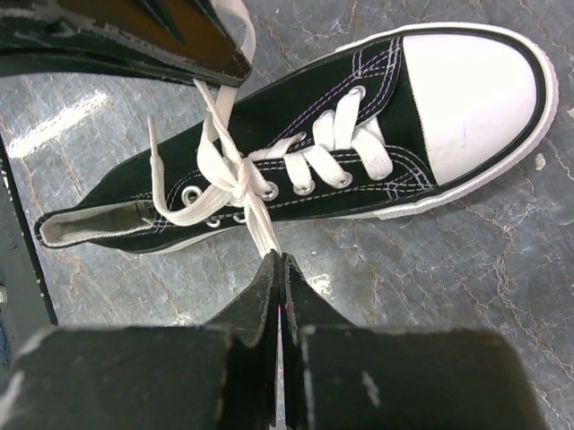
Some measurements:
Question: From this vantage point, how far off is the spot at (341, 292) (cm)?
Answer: About 21.0 centimeters.

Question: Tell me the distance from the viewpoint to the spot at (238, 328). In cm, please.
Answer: Approximately 7.6 centimeters.

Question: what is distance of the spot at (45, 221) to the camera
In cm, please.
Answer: Depth: 18.0 centimeters.

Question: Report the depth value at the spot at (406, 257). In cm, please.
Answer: The spot at (406, 257) sits about 19.7 centimeters away.

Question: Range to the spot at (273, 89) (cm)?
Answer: It's 18.5 centimeters away.

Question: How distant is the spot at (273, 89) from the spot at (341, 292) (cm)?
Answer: roughly 12.2 centimeters

